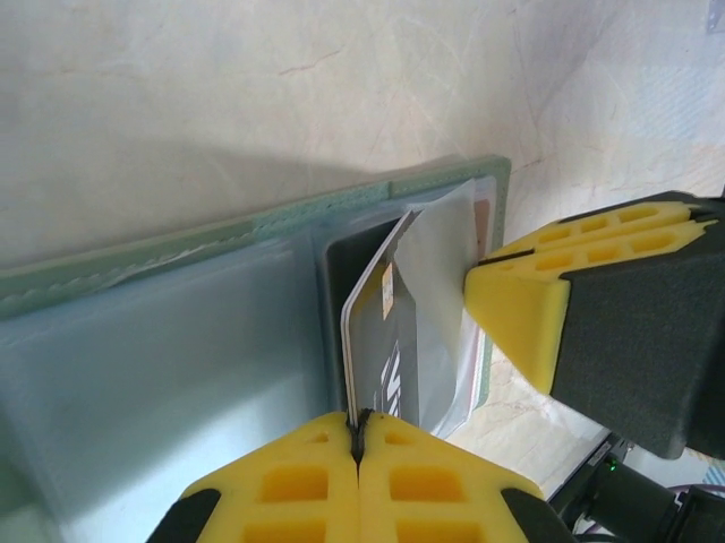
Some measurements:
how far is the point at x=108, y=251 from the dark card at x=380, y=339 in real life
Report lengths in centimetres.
6.1 centimeters
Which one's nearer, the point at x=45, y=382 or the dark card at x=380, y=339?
The point at x=45, y=382
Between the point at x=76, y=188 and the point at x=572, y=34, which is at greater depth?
The point at x=572, y=34
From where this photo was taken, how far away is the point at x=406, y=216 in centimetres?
11.8 centimeters
